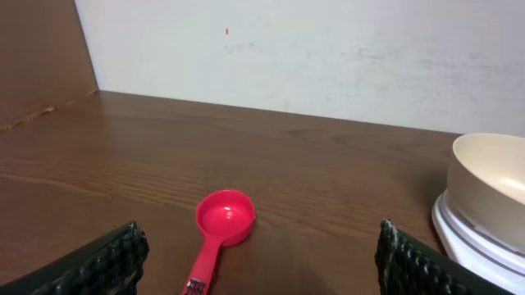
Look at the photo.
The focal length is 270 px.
Question: Give me the in-plane correction for aiming the gripper at the scale seen at <472, 249>.
(1) 0.21 m right, 0.14 m down
(2) 0.21 m left, 0.14 m down
(3) 0.21 m right, 0.14 m up
(4) 0.21 m left, 0.14 m up
Answer: (1)

Question: In the left-right direction, how far is the scoop seen at <225, 209> from the fingers?
(1) 0.05 m right
(2) 0.05 m left
Answer: (2)

Question: Robot self-check: advance 0.08 m in gripper direction; still short of the scale seen at <472, 249>?
(1) No
(2) Yes
Answer: (2)

Question: What's the remaining forward stroke to the scoop seen at <225, 209>?
(1) 0.18 m
(2) 0.87 m
(3) 0.40 m
(4) 0.08 m
Answer: (1)

